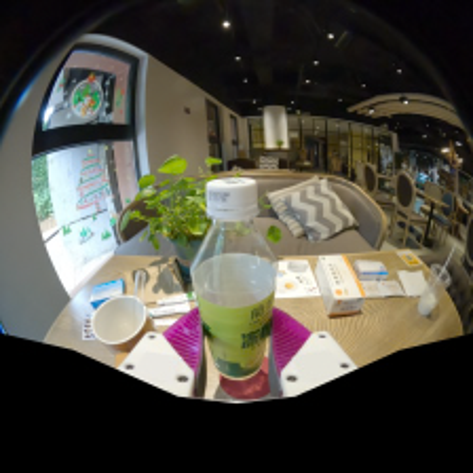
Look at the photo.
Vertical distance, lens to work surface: 28.6 cm
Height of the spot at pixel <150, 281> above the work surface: 2.4 cm
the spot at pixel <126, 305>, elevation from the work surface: 11.2 cm
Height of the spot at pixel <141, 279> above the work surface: 3.2 cm
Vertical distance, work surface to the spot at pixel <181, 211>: 18.4 cm
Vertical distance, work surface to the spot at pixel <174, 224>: 15.9 cm
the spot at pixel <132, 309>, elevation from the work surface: 10.6 cm
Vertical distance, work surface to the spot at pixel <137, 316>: 9.5 cm
